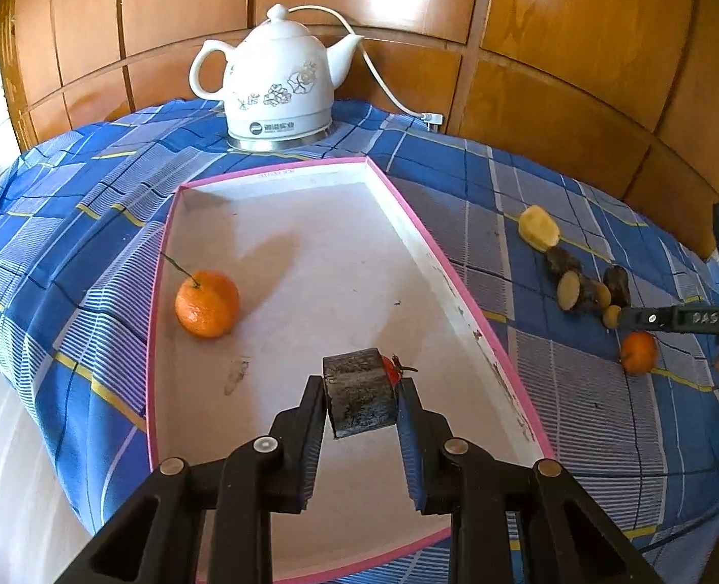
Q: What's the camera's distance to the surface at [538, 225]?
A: 10.7 inches
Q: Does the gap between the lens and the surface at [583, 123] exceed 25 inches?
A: no
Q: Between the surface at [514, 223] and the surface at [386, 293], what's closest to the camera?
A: the surface at [386, 293]
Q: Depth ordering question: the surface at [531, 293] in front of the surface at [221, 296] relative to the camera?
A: no
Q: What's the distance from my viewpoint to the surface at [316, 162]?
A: 10.9 inches
